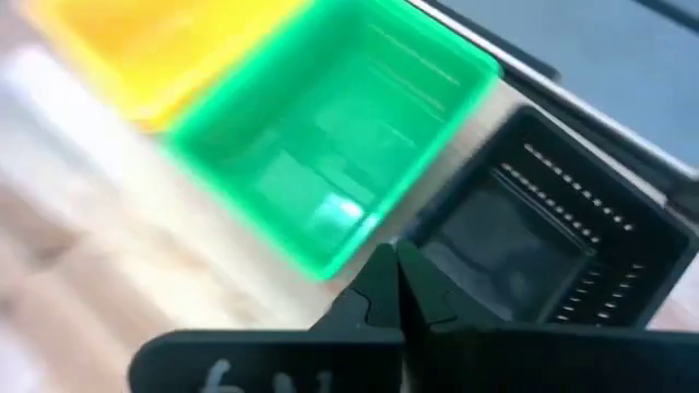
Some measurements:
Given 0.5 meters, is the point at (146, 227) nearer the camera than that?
Yes

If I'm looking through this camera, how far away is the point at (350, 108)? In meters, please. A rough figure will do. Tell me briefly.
The range from the camera to the point at (350, 108) is 0.28 meters.

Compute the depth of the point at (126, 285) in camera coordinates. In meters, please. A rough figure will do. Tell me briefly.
The z-distance from the camera to the point at (126, 285) is 0.27 meters.

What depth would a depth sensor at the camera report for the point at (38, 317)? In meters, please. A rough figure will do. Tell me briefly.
The point at (38, 317) has a depth from the camera of 0.27 meters.

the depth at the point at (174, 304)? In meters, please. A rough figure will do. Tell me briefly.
The camera is separated from the point at (174, 304) by 0.27 meters.

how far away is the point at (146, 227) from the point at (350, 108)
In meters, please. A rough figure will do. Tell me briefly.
As the crow flies, the point at (350, 108) to the point at (146, 227) is 0.19 meters.

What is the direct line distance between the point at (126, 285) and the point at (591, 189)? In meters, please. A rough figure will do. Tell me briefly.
The point at (126, 285) and the point at (591, 189) are 0.34 meters apart.

